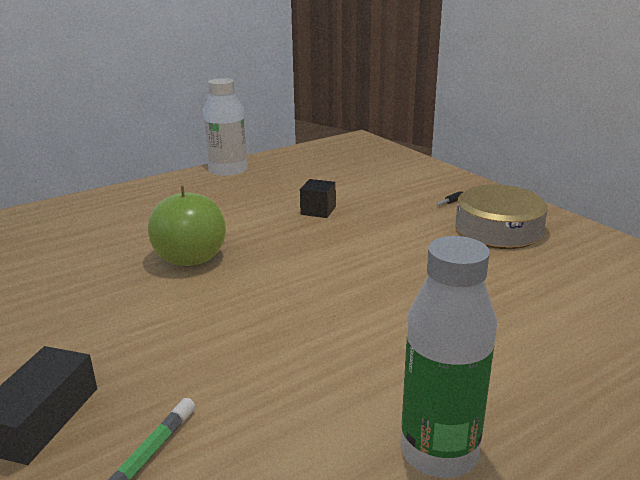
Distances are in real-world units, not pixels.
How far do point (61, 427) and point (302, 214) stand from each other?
0.345 m

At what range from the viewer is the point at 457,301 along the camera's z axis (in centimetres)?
31.3

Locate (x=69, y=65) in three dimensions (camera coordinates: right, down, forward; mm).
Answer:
(-349, -243, 884)

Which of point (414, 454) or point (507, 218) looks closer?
point (414, 454)

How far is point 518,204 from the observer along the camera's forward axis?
0.607 metres

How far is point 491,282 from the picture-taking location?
54.7 cm

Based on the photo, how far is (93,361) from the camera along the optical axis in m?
0.456

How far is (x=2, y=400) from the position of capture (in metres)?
0.377

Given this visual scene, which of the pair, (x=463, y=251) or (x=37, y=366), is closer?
(x=463, y=251)

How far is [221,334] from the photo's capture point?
48.3cm

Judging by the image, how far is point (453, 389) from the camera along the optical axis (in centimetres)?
32.8

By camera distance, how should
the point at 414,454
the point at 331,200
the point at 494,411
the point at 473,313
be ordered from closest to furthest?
the point at 473,313
the point at 414,454
the point at 494,411
the point at 331,200

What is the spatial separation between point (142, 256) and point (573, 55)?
0.581 metres

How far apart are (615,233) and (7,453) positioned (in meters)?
0.555

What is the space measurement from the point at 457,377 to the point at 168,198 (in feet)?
1.087

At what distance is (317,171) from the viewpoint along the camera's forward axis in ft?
2.600

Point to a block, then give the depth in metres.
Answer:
(42, 401), 0.375 metres

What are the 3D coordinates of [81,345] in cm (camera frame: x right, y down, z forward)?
(-17.8, 7.9, 47.3)
